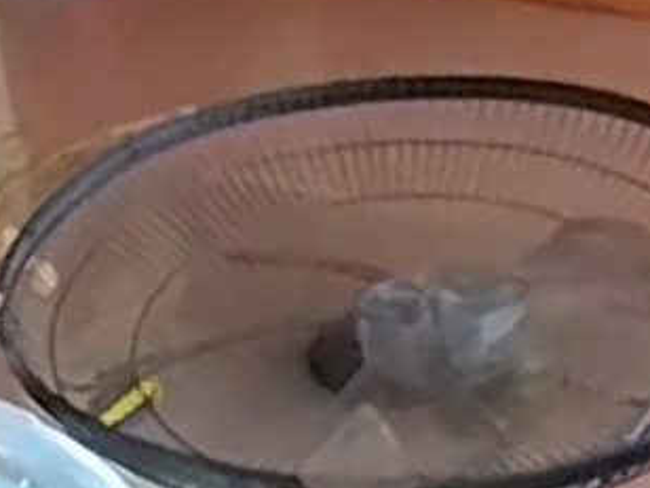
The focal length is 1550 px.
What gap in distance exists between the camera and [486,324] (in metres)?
0.786

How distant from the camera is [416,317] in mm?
784

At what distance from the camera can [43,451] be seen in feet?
2.240

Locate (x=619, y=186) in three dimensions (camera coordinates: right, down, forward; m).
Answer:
(0.191, -0.037, 1.016)

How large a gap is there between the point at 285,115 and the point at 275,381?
0.220 meters

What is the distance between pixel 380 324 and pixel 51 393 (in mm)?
176

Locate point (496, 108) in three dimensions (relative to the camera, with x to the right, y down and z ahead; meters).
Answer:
(0.115, -0.090, 1.044)

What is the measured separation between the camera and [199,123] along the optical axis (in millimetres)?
1023

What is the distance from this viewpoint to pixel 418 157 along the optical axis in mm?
1033

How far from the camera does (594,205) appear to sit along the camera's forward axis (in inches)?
39.98

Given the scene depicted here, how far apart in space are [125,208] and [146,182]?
0.028 metres

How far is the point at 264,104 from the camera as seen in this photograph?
3.421ft

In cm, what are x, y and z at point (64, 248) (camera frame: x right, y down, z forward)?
(-15.6, 0.3, 92.2)

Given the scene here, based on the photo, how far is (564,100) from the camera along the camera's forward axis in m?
1.012

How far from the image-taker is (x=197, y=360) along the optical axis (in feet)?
2.923
